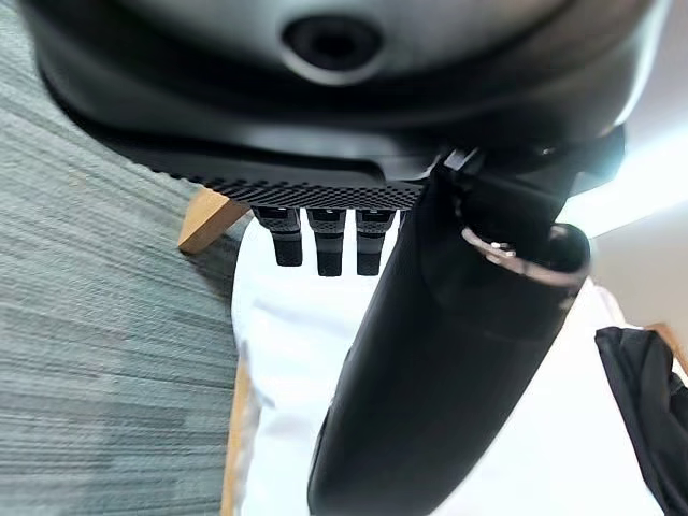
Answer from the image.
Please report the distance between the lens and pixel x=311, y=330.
27.6 cm

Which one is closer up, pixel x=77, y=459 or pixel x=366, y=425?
pixel x=366, y=425

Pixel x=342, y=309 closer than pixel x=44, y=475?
yep

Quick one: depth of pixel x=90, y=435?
52.9 cm

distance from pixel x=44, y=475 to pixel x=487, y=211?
71.3 cm

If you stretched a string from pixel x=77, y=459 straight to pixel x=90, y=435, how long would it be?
3.5 cm

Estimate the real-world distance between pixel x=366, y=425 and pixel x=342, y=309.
21.0 cm

